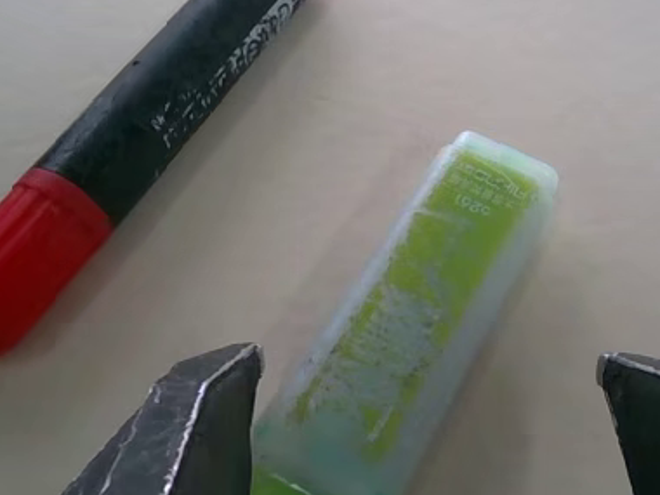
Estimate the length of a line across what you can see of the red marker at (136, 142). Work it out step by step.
Real size ≈ 1.8 cm
Edge pixels: (93, 104), (164, 167)
Size in pixels = √((164 - 93)² + (167 - 104)²) = 95 px
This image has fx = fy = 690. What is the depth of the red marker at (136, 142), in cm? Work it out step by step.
Depth = focal length · real size / size in pixels = 690 · 1.8 / 95 = 13.1 cm
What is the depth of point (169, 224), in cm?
13.5
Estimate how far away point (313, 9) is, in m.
0.164
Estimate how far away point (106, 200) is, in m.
0.130
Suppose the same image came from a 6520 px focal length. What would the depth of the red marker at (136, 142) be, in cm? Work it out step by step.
Depth = focal length · real size / size in pixels = 6520 · 1.8 / 95 = 123.5 cm
